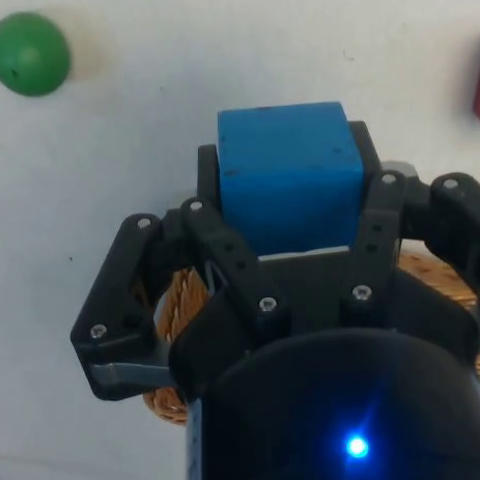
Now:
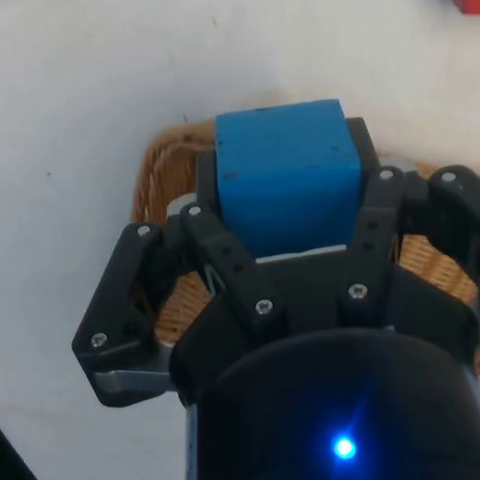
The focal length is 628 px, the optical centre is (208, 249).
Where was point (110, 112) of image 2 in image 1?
[138, 206]
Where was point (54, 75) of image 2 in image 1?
[84, 172]
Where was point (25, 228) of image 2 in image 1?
[43, 307]
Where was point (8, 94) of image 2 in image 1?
[36, 188]
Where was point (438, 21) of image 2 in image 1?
[466, 139]
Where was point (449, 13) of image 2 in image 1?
[477, 133]
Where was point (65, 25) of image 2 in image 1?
[100, 129]
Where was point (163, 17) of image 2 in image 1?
[198, 125]
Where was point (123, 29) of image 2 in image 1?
[158, 135]
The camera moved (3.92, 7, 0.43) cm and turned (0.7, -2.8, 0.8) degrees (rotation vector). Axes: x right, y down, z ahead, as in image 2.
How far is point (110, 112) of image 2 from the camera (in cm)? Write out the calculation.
Same point in image 1: (138, 206)
Lens distortion: small
Without the rotation = (138, 206) rotated by (-0.7, 2.8, -0.8) degrees = (168, 215)
Shift in y = 215 - 112 = 103 px
Pixels from centre = 215 - 249 = -34 px
Depth = (focal length * move down - pixels from centre * move ahead) / shift = (628 * 7 - (-34) * 0.43) / 103 = (4396 - (-14.62)) / 103 = 4410.62 / 103 = 42.8 cm
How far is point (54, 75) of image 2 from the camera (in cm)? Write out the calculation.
Same point in image 1: (84, 172)
Lens distortion: small
Without the rotation = (84, 172) rotated by (-0.7, 2.8, -0.8) degrees = (115, 182)
Shift in y = 182 - 75 = 107 px
Pixels from centre = 182 - 249 = -67 px
Depth = (focal length * move down - pixels from centre * move ahead) / shift = (628 * 7 - (-67) * 0.43) / 107 = (4396 - (-28.81)) / 107 = 4424.81 / 107 = 41.4 cm
